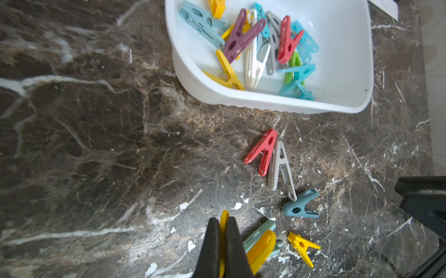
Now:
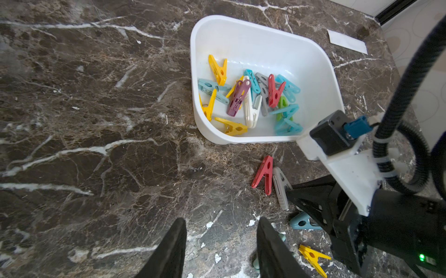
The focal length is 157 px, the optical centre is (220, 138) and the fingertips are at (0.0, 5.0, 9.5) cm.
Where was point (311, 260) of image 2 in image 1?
[300, 249]
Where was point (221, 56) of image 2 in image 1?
out of view
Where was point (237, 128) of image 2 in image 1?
[233, 84]
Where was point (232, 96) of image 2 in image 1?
[232, 36]
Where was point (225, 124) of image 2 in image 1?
[216, 77]
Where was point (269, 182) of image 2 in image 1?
[267, 161]
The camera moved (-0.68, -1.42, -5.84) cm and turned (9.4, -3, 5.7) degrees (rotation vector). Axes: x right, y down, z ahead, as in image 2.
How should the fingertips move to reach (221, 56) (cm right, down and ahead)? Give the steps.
Same point in image 1: out of view, so can't triangulate
Estimated depth ≈ 26.3 cm
Right of the camera ≈ 0.2 cm
Down from the camera ≈ -13.0 cm
From the fingertips = (right, down, depth) − fingertips = (0.2, -13.0, 26.3) − (0.0, 5.0, 9.5) = (0.2, -18.0, 16.8) cm
Would the fingertips close on that exact spot? no
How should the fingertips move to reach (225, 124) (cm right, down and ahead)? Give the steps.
Same point in image 1: (216, 77)
Lens distortion: small, but non-square pixels can throw off triangulation
Estimated depth ≈ 23.4 cm
Right of the camera = (x − centre x) × depth ÷ focal length = (225 − 220) × 23.4 ÷ 157 = 0.7 cm
Down from the camera = (y − centre y) × depth ÷ focal length = (124 − 138) × 23.4 ÷ 157 = -2.1 cm
From the fingertips = (right, down, depth) − fingertips = (0.7, -2.1, 23.4) − (0.0, 5.0, 9.5) = (0.7, -7.1, 13.9) cm
Would the fingertips close on that exact spot? no
